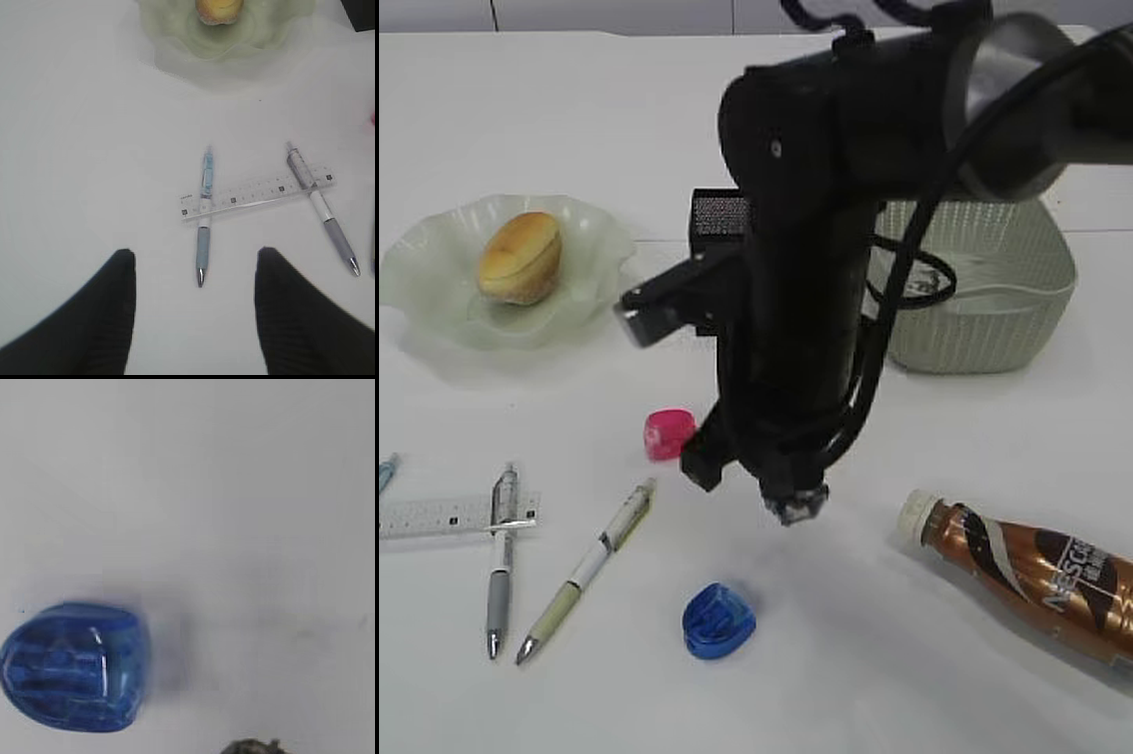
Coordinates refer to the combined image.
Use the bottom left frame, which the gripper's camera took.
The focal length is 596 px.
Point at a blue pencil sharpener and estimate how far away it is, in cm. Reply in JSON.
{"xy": [73, 666], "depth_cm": 17.7}
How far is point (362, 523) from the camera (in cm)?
17.4
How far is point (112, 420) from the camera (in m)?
0.167
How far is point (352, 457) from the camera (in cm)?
16.8
